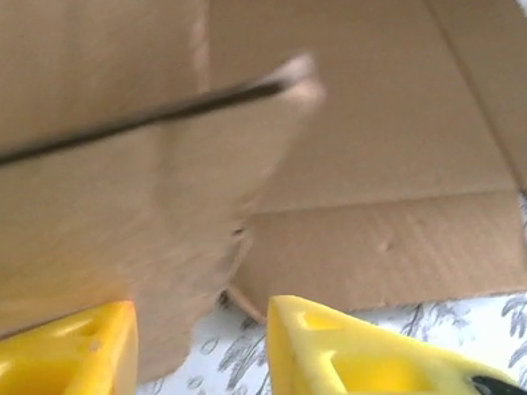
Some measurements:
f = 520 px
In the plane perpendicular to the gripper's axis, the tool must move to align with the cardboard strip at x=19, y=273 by 2.7cm to the left and 2.1cm up.
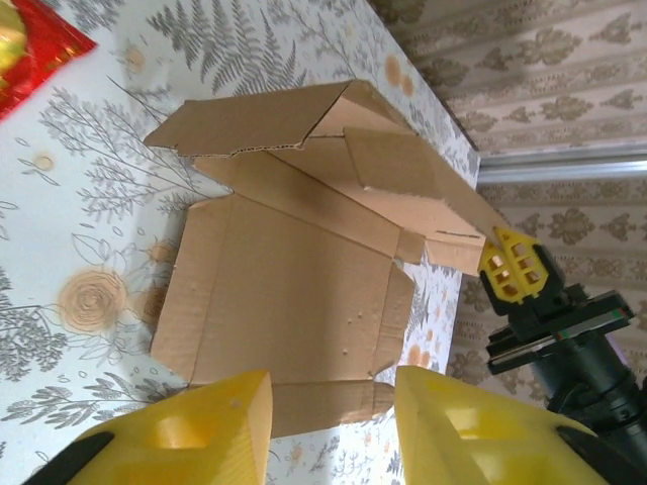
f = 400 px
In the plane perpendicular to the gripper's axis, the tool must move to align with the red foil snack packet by 15.8cm to the left and 7.7cm up.
